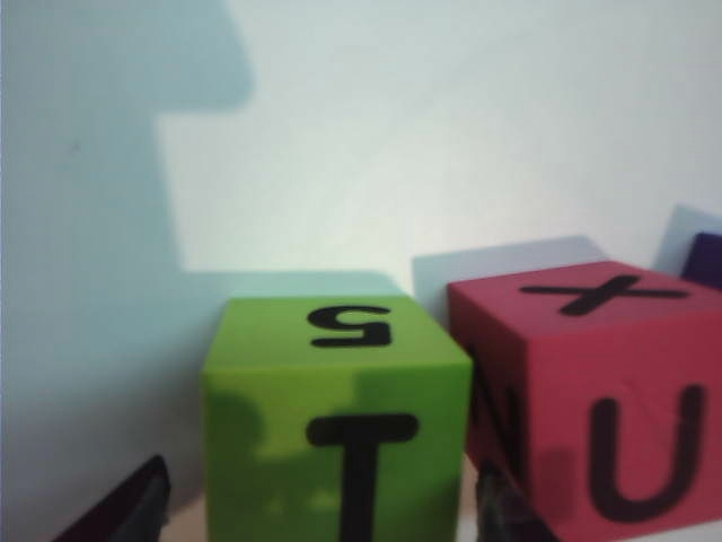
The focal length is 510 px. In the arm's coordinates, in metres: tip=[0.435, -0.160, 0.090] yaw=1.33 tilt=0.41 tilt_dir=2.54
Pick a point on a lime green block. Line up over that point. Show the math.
Lime green block: at (336, 395)
Spot straight below the gripper: (320, 474)
Gap right in the image ≈ 0.003 m
Gap up in the image ≈ 0.016 m
Image right, in the arm's axes = (cos(yaw), sin(yaw)) = (cos(1.33), sin(1.33)) = (0.238, 0.971)
Image up, in the arm's axes = (-sin(yaw), cos(yaw)) = (-0.971, 0.238)
Move = gap right × image right + gap up × image up = 0.003 × (0.238, 0.971) + 0.016 × (-0.971, 0.238) = (-0.015, 0.007) m
Goal = tip + move = (0.435, -0.160) + (-0.015, 0.007) = (0.420, -0.153) m
Length of the move = √((-0.015)² + 0.007²) = 0.017 m
Lined up before moving (within 0.02 m)? 0.017 < 0.02, so yes
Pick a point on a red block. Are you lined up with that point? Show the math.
Red block: at (598, 398)
Spot straight below the gripper: (320, 474)
Gap right in the image ≈ 0.055 m
Gap up in the image ≈ 0.014 m
Image right, in the arm's axes = (cos(yaw), sin(yaw)) = (cos(1.33), sin(1.33)) = (0.238, 0.971)
Image up, in the arm's axes = (-sin(yaw), cos(yaw)) = (-0.971, 0.238)
Move = gap right × image right + gap up × image up = 0.055 × (0.238, 0.971) + 0.014 × (-0.971, 0.238) = (-0.001, 0.057) m
Goal = tip + move = (0.435, -0.160) + (-0.001, 0.057) = (0.434, -0.103) m
Length of the move = √((-0.001)² + 0.057²) = 0.057 m
Lined up (within 0.02 m)? 0.057 ≥ 0.02, so no
